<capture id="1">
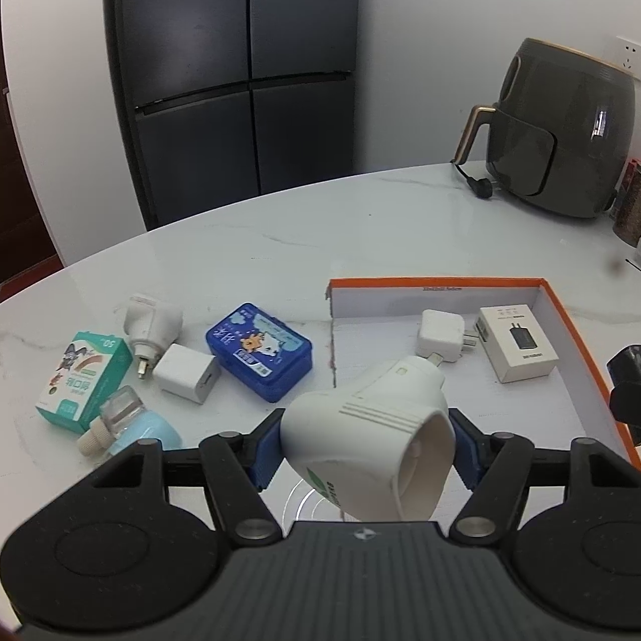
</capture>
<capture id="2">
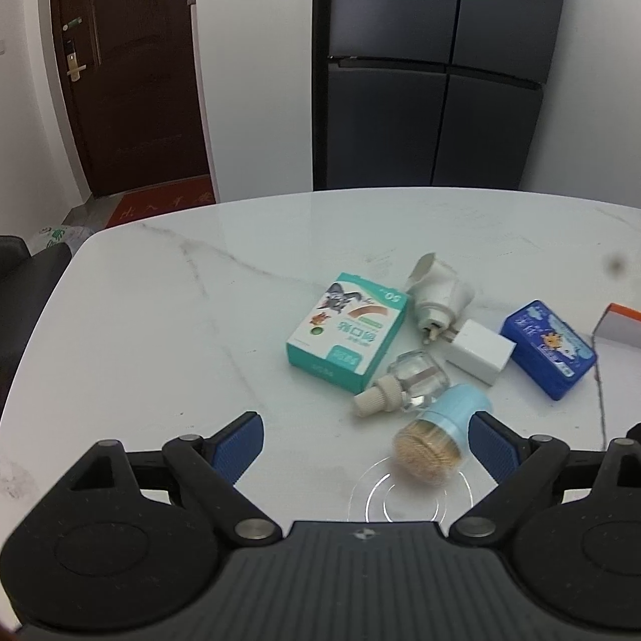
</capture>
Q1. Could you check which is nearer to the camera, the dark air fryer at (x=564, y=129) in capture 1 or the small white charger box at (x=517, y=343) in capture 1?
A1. The small white charger box is nearer.

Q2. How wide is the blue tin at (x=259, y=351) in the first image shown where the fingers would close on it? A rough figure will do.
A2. It measures about 0.06m.

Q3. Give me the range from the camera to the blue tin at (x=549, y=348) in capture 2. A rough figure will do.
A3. The depth is 0.31m.

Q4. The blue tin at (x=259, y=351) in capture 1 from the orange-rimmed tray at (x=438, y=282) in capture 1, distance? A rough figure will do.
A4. Roughly 0.18m in a straight line.

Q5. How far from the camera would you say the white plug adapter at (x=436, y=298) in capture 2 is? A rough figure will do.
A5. It's roughly 0.33m from the lens.

